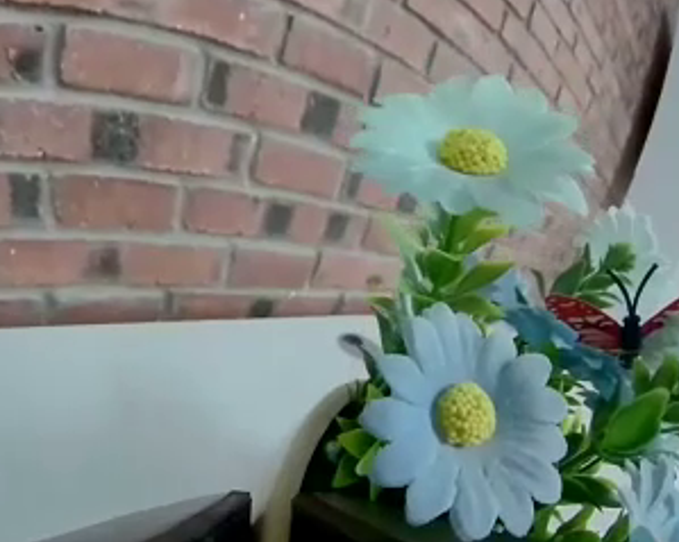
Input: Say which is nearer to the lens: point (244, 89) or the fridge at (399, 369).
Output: I don't see the fridge anywhere in the frame.
Input: Which is closer to the camera if you compare point (207, 529) and point (491, 62)?
Output: point (207, 529)
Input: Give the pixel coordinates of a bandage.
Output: This photo doesn't show any bandage.
Input: Can you estimate how far point (339, 300) is from point (241, 341)? Answer in millimetres.
Output: about 192 mm
